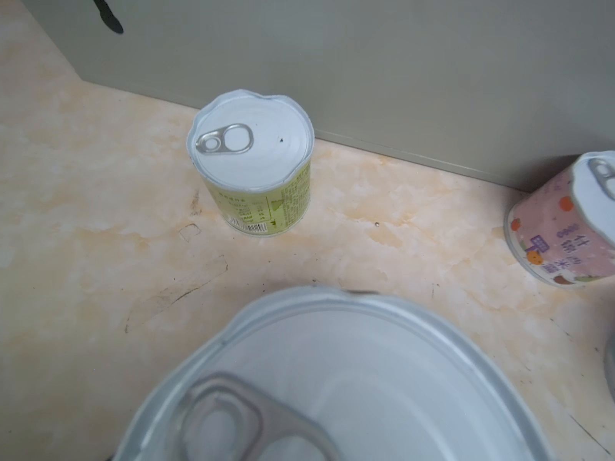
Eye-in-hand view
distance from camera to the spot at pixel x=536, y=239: 17 centimeters.
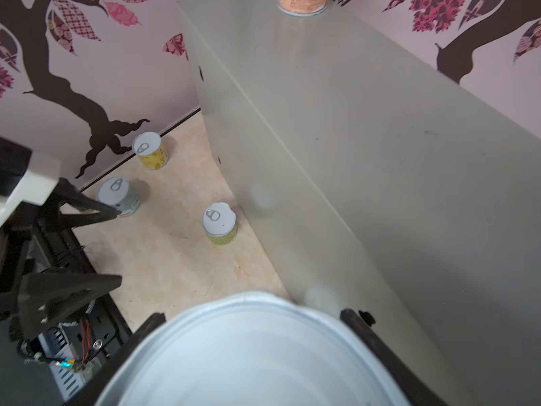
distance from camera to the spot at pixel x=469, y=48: 45 centimeters.
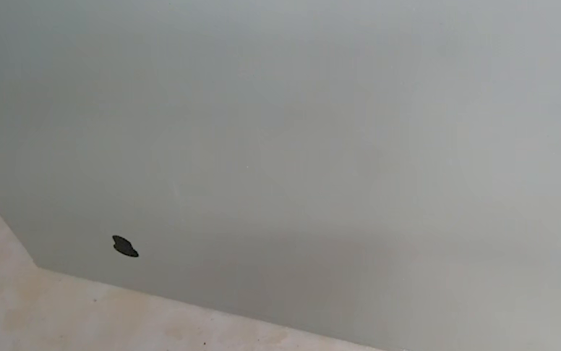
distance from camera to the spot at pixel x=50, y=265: 39 centimeters.
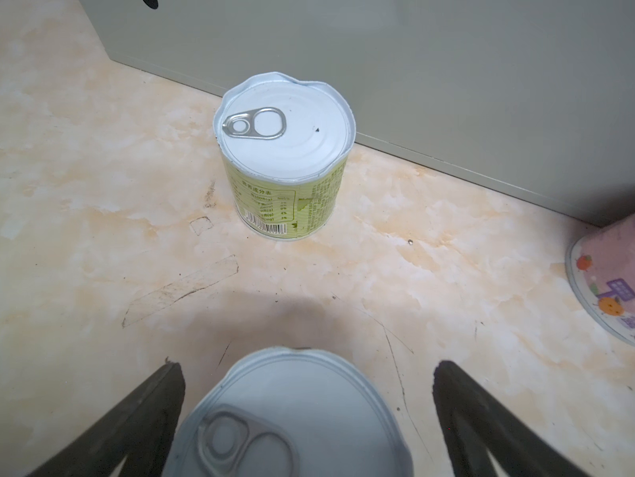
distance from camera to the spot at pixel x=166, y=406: 9 centimeters.
